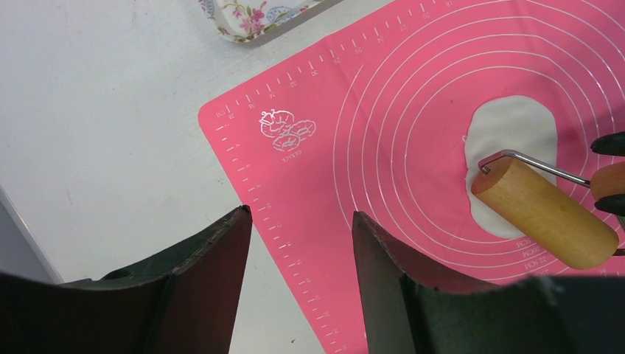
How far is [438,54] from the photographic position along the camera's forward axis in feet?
0.824

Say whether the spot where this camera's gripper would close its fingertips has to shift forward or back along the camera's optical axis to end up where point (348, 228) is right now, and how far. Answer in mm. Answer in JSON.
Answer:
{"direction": "forward", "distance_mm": 132}

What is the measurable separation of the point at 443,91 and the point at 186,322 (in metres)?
0.250

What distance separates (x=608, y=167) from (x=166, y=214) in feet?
1.058

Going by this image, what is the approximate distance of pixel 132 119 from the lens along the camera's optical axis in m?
0.273

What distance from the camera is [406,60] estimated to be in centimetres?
25.3

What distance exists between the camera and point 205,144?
27.4 cm

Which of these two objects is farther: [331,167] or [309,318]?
[309,318]

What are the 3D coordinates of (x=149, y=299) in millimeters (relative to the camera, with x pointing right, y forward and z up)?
(-31, 60, -22)

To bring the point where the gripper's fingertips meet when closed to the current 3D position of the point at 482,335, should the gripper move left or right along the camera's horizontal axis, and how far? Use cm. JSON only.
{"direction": "right", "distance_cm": 2.8}

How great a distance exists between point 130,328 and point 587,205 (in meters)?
0.338

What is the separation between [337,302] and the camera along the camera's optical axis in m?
0.294

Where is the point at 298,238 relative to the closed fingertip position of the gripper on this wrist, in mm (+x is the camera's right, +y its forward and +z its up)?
(-6, 136, -34)

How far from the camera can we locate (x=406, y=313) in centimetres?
6.4

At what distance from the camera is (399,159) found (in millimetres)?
268

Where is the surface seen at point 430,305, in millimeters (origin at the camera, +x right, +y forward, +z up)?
(19, 51, -20)

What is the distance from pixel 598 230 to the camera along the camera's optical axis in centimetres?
22.0

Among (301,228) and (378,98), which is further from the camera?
(301,228)

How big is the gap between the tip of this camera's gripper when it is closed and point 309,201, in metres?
0.129

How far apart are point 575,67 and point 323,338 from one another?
12.34 inches

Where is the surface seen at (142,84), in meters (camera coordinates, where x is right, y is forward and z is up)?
(-0.142, 0.267, 0.081)

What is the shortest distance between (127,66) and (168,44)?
0.132ft

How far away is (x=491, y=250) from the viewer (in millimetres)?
278

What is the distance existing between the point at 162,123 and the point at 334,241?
0.595ft
